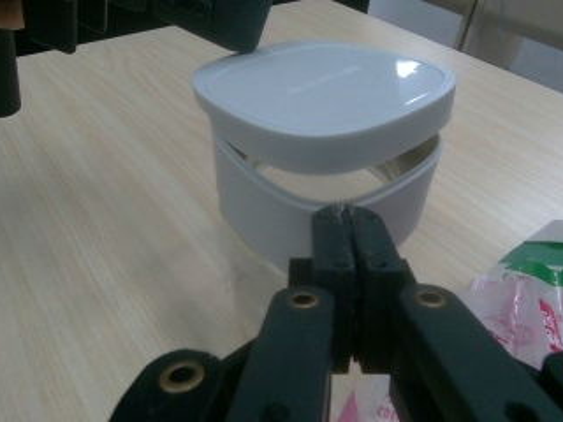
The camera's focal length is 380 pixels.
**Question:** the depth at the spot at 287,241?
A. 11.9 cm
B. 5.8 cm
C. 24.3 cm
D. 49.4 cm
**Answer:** A

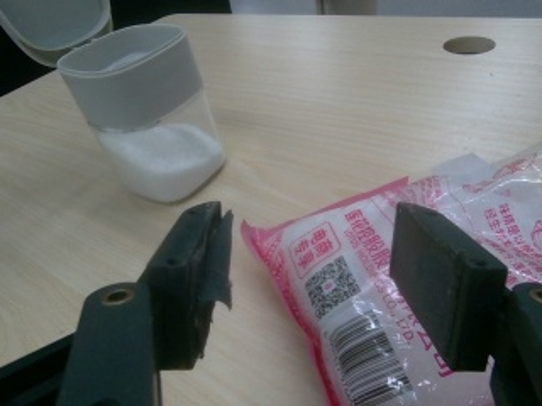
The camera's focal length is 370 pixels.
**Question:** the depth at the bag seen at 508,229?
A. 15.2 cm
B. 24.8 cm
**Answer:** A

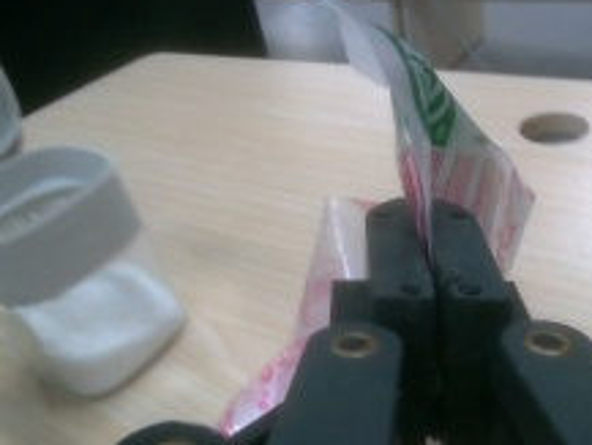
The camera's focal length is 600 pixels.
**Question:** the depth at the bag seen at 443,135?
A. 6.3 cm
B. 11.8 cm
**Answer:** B

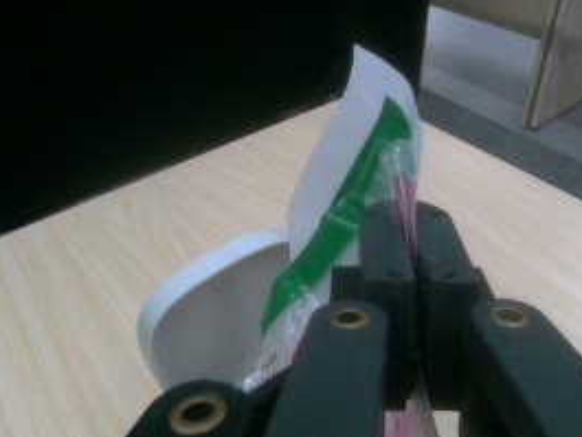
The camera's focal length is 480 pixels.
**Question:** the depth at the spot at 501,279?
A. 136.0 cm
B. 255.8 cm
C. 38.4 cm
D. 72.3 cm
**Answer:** C

